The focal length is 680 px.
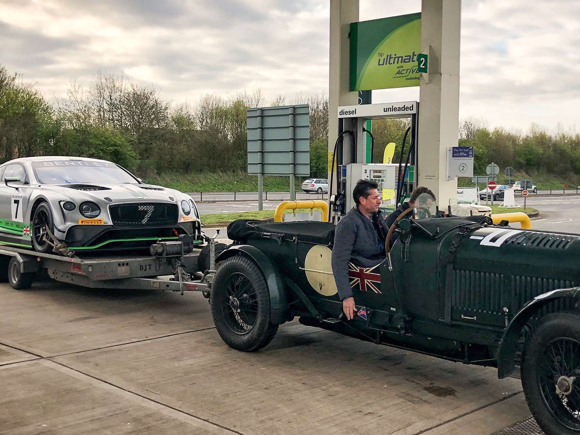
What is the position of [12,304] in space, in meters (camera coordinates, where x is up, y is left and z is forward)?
(-1.07, 3.40, 8.57)

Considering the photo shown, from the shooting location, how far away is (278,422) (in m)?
4.50

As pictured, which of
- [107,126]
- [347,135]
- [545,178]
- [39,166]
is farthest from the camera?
[545,178]

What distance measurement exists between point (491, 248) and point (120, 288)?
511cm

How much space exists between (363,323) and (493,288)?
4.16 feet

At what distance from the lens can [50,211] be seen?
8636mm

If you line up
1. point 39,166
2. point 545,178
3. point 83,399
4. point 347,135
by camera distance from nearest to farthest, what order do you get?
point 83,399 → point 39,166 → point 347,135 → point 545,178

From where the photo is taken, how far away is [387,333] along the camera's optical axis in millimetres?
5423

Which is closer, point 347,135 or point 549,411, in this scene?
point 549,411

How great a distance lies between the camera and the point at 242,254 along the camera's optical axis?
256 inches

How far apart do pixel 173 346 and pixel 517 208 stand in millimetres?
26328

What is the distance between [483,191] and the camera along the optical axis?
3979cm

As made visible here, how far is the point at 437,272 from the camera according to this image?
498 centimetres

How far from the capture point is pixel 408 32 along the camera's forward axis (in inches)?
416

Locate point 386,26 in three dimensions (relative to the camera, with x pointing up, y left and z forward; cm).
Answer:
(306, -155, 1090)

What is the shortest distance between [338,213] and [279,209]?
1.16 meters

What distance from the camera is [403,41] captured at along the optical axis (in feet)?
35.0

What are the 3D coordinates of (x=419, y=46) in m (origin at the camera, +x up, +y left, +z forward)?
(2.63, -1.99, 10.40)

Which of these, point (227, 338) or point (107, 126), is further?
point (107, 126)

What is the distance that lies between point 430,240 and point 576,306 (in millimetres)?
1236

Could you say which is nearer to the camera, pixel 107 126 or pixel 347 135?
pixel 347 135

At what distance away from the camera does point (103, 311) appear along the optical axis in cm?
831

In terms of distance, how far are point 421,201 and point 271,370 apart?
189 cm
